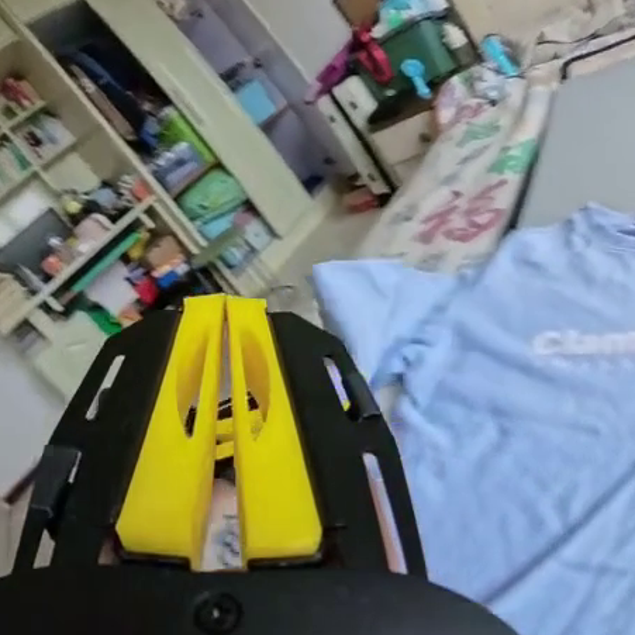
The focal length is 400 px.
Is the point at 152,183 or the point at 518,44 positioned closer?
the point at 518,44

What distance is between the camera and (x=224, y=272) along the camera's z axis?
8.457ft

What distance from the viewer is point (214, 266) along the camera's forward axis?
2.548m

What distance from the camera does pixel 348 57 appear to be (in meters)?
2.050

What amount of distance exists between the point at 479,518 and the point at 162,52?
3005 millimetres

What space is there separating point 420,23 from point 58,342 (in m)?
2.667

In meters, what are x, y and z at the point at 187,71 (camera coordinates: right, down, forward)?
(-0.823, -1.733, 2.369)

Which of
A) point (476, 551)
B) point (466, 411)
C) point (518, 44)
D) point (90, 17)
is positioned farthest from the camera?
point (90, 17)

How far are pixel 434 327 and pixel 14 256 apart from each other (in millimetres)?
2605

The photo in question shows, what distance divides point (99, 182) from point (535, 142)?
2788mm

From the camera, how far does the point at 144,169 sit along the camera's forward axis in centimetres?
222.6

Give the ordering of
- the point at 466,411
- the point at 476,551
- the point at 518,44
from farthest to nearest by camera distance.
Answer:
the point at 518,44 → the point at 466,411 → the point at 476,551

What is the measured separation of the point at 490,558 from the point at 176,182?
262.9 cm

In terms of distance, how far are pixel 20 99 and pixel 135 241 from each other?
4.706ft

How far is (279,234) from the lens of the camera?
2860 millimetres

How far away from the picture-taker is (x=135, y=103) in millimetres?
2203

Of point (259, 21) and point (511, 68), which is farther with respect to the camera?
point (259, 21)

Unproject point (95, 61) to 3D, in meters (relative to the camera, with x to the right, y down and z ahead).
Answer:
(-1.405, -1.758, 2.062)

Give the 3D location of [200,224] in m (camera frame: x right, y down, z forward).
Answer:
(-0.782, -0.640, 2.596)

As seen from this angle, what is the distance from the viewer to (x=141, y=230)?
7.806ft

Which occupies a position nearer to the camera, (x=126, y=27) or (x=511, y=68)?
(x=511, y=68)

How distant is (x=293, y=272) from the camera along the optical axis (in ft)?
8.753

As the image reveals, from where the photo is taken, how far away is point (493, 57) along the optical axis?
1.488m
